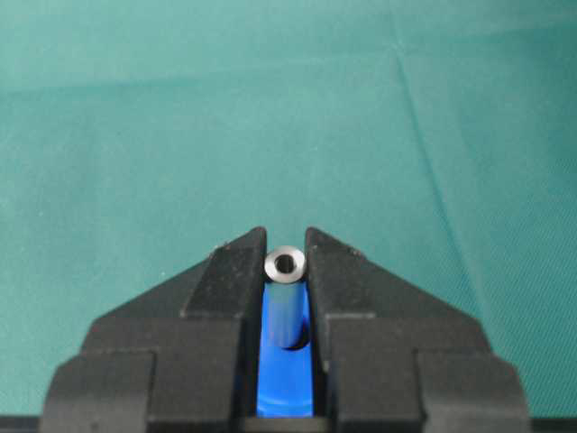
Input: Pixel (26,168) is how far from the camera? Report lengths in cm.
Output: 28.6 cm
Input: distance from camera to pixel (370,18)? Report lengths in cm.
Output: 33.4 cm
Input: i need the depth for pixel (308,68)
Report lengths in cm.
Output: 31.7 cm
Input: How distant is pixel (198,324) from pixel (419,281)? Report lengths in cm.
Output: 17.9 cm
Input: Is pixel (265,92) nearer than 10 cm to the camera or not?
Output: no
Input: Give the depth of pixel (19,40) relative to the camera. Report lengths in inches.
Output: 12.9 in
